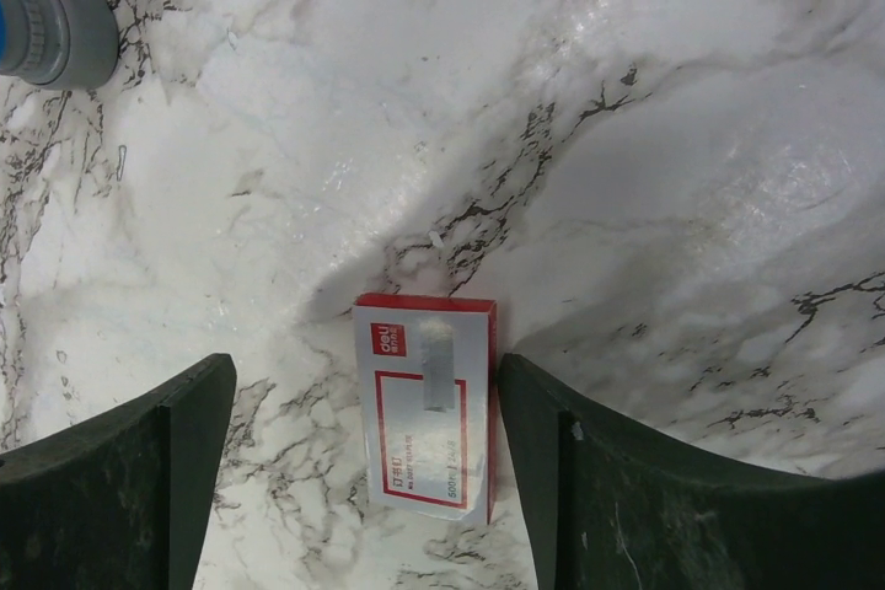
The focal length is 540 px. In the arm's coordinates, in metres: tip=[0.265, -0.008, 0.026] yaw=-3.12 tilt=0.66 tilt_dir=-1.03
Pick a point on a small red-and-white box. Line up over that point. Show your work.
Small red-and-white box: at (425, 337)
Where the gripper would land: (375, 359)
Error right in the image: about 0.014 m
Error up in the image: about 0.008 m
Image right, in the arm's axes = (cos(yaw), sin(yaw)) = (cos(-3.12), sin(-3.12)) = (-1.000, -0.022)
Image up, in the arm's axes = (-sin(yaw), cos(yaw)) = (0.022, -1.000)
Move = error right * image right + error up * image up = 0.014 * (-1.000, -0.022) + 0.008 * (0.022, -1.000) = (-0.014, -0.008) m
Target = tip + move = (0.265, -0.008) + (-0.014, -0.008) = (0.251, -0.016) m
Distance to move = sqrt((-0.014)^2 + (-0.008)^2) = 0.016 m
Already lined up (within 0.02 m)? 0.016 < 0.02, so yes
